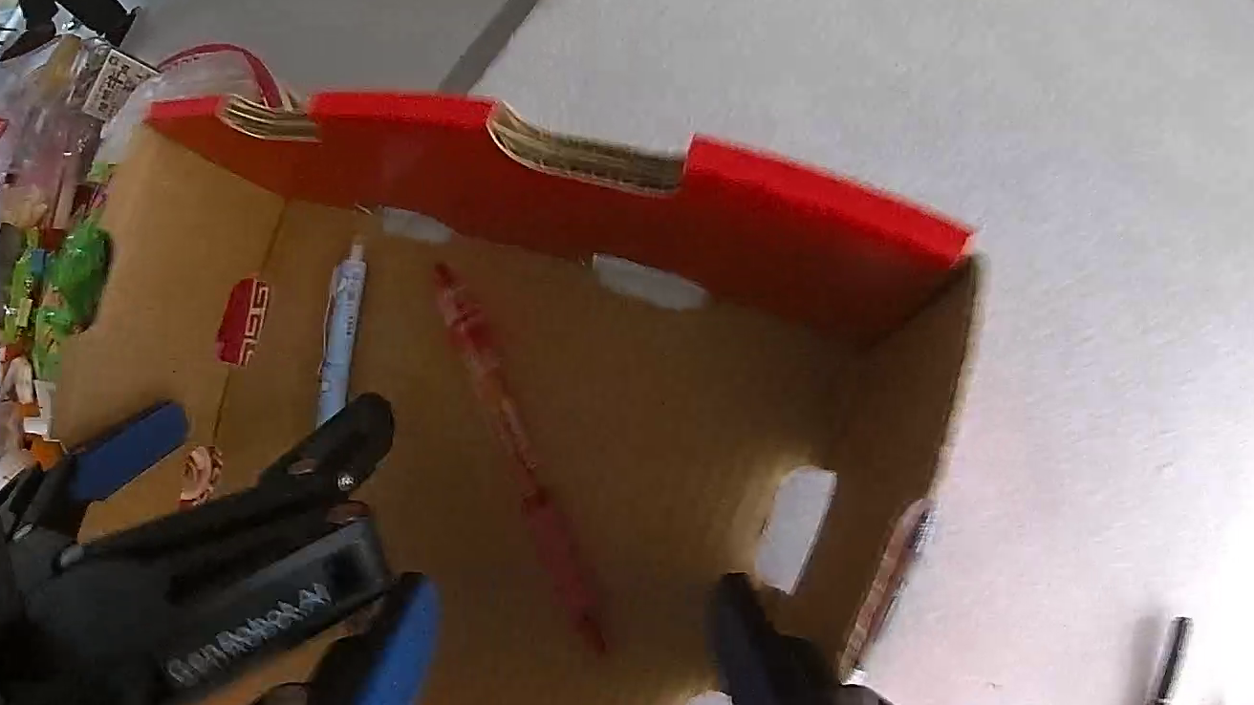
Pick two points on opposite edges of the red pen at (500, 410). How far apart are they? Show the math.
Actual span ≈ 14.8 cm
Opposite edges: (440, 263), (601, 652)
Span in the image = √((601 - 440)² + (652 - 263)²) = 421 px
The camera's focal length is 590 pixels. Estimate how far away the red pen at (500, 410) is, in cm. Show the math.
Distance from the camera = focal length × actual span / span in the image = 590 × 14.8 / 421 = 20.7 cm
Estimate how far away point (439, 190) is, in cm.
16.6
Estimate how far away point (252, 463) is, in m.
0.23
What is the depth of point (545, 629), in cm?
19.5
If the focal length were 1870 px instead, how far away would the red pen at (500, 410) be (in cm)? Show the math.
Distance from the camera = focal length × actual span / span in the image = 1870 × 14.8 / 421 = 65.7 cm
